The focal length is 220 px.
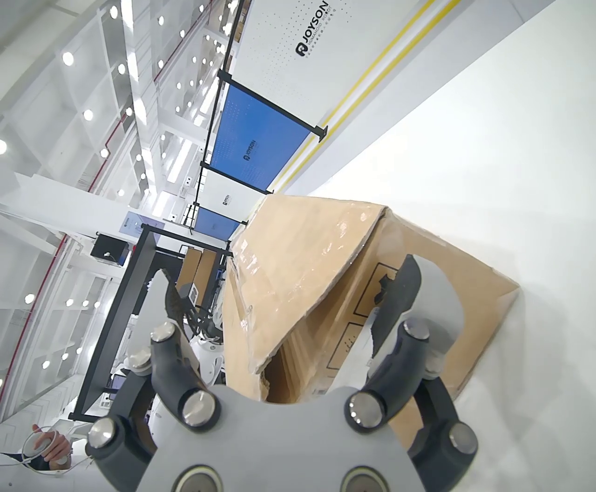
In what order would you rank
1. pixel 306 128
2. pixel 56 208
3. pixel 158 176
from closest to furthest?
1. pixel 306 128
2. pixel 56 208
3. pixel 158 176

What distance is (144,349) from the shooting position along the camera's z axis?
8.0 centimetres

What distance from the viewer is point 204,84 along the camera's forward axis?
563.2 centimetres

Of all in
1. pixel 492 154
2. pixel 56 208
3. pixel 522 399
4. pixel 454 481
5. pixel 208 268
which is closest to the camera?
pixel 454 481

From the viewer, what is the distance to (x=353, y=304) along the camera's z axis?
0.133 m

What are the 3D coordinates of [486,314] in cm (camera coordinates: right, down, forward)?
(15.8, 5.1, 17.1)

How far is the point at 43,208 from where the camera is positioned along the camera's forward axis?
293.4 cm

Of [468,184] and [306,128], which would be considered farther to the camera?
[306,128]

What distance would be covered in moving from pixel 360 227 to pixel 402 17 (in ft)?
7.281

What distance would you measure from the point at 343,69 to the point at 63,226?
4.029 m

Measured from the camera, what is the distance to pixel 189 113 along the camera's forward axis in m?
5.586

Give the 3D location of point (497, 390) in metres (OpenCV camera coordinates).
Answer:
(0.174, 0.115, 0.173)

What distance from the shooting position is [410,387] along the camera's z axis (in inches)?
2.50

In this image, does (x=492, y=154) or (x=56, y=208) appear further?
(x=56, y=208)

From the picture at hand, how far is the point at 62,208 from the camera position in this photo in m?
3.034

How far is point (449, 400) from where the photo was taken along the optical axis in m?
0.074

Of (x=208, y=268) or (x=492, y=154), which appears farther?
(x=208, y=268)

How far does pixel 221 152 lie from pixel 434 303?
3.118 metres

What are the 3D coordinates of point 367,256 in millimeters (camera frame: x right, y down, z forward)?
(43, 4, 124)

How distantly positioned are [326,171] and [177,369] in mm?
2216

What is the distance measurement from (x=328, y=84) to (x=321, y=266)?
7.752ft

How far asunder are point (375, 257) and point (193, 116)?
694.9 centimetres

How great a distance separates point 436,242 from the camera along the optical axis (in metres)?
0.134
